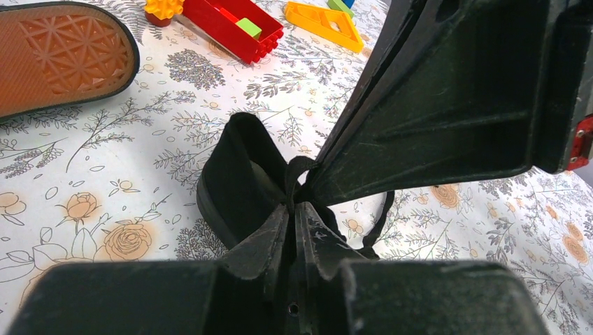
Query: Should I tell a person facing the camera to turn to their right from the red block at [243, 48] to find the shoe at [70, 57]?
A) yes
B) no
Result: A
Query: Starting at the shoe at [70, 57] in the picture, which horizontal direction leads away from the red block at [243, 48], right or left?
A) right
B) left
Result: B
